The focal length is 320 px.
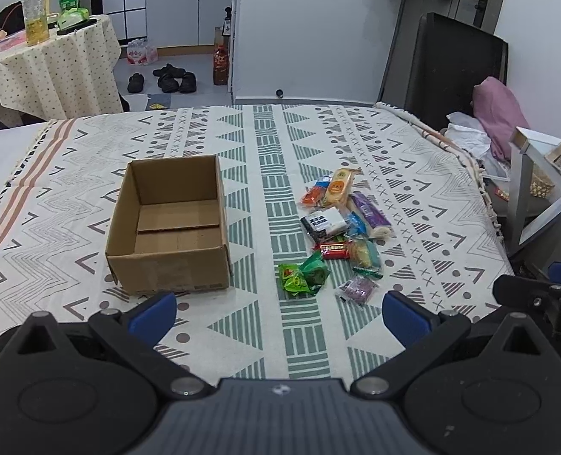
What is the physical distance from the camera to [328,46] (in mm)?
1539

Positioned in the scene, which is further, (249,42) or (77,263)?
(249,42)

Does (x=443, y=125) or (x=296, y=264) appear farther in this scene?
(x=443, y=125)

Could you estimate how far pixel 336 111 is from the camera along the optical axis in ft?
2.755

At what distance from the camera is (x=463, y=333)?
7.8cm

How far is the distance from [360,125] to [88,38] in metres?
0.899

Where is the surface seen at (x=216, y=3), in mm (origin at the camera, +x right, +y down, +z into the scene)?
(-536, -1873, 2123)

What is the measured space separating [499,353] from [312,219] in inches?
17.29

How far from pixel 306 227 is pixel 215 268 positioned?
183 mm

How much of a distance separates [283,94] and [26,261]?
5.390ft

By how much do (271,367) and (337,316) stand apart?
0.114 metres

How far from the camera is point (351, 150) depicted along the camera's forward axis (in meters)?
0.710

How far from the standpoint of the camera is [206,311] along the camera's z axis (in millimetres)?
404

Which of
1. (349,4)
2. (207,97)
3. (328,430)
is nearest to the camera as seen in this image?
(328,430)

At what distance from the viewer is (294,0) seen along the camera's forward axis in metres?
1.324

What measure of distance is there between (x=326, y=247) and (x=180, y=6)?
8.697 feet

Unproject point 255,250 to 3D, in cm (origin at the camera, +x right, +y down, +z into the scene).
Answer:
(-3.8, 3.4, 48.3)

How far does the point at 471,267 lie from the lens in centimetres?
48.2

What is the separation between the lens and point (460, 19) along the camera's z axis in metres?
0.965

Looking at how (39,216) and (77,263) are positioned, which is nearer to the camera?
(77,263)

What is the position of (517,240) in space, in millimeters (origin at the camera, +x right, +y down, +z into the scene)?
(646, 41, 686)

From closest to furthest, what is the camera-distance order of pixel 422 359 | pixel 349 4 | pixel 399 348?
1. pixel 422 359
2. pixel 399 348
3. pixel 349 4

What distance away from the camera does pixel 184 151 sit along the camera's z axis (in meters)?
0.669
